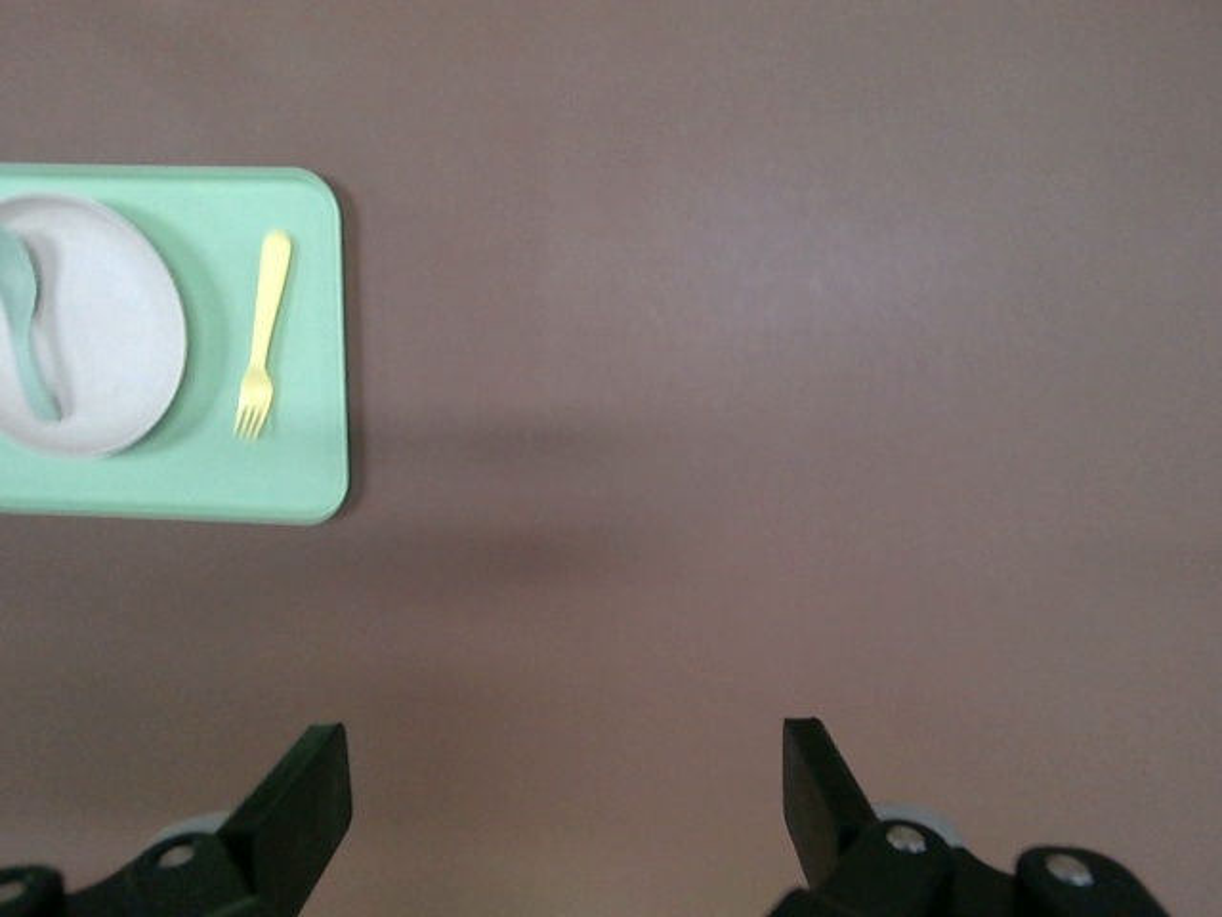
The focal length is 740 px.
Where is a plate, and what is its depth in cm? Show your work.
Position in the image: (117, 325)
Edge pixels: (93, 201), (93, 457)
Span in pixels = 457 - 201 = 256 px
Actual span: about 19.6 cm
Depth = focal length * actual span / span in pixels = 740 * 19.6 / 256 = 56.7 cm
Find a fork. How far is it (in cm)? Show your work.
Position in the image: (264, 329)
Edge pixels: (249, 439), (281, 231)
Span in pixels = sqrt((281 - 249)^2 + (439 - 231)^2) = 210 px
Actual span: about 16.2 cm
Depth = focal length * actual span / span in pixels = 740 * 16.2 / 210 = 57.1 cm
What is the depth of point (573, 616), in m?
0.589
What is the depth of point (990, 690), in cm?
57.6
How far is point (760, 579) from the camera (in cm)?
57.3
